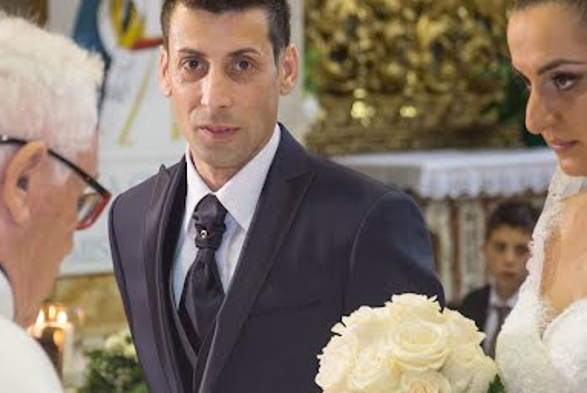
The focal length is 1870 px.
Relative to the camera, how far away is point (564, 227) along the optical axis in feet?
10.9

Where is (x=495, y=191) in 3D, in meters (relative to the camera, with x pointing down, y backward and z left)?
(-0.03, -10.01, -1.08)

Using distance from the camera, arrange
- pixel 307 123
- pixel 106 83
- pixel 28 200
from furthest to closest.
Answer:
pixel 307 123 → pixel 106 83 → pixel 28 200

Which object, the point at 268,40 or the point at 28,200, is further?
the point at 268,40

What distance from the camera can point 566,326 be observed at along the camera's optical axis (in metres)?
3.07

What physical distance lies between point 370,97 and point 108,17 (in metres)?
3.43

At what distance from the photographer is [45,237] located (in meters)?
2.38

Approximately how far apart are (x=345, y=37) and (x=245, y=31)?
6.85 metres

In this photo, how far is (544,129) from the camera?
3063mm

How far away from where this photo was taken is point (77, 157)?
2.36 m

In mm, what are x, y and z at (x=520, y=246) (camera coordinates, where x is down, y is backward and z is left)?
(172, -6541, -788)

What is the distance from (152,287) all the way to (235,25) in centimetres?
53

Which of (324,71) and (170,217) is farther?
(324,71)

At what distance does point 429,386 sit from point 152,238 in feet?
2.56

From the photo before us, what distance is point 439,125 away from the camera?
10834 millimetres

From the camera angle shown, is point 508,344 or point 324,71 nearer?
point 508,344

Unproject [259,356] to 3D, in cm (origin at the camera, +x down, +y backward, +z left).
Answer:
(29, -337, 6)

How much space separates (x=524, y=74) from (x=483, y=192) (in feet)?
22.6

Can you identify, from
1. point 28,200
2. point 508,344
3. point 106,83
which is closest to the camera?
point 28,200

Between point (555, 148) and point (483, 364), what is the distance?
38cm

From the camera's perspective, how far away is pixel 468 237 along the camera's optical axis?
993 centimetres

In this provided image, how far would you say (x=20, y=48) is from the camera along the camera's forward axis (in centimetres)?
234

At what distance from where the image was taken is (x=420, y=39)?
10723 millimetres
